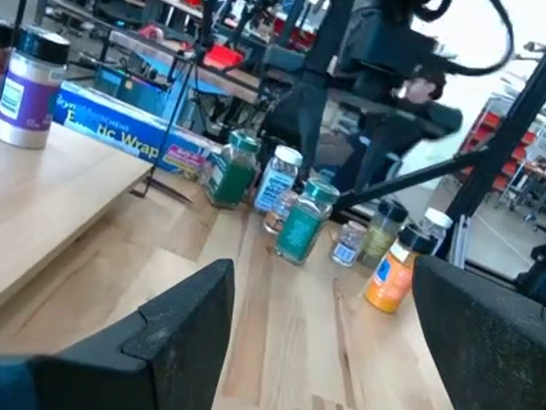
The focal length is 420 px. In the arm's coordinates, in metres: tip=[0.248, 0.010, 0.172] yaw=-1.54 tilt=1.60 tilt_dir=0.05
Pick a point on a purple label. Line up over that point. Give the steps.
Purple label: pixel (28, 97)
Going straight down, the gripper lands: below the image
Gap right in the image ≈ -0.242 m
Gap up in the image ≈ 0.305 m
Image right, in the arm's axes = (cos(yaw), sin(yaw)) = (cos(-1.54), sin(-1.54)) = (0.031, -1.000)
Image up, in the arm's axes = (-sin(yaw), cos(yaw)) = (1.000, 0.031)
Move = gap right × image right + gap up × image up = -0.242 × (0.031, -1.000) + 0.305 × (1.000, 0.031) = (0.297, 0.251) m
Goal = tip + move = (0.248, 0.010) + (0.297, 0.251) = (0.545, 0.261) m
Length of the move = √(0.297² + 0.251²) = 0.389 m
Lined up before the move (within 0.02 m)? 0.389 ≥ 0.02, so no
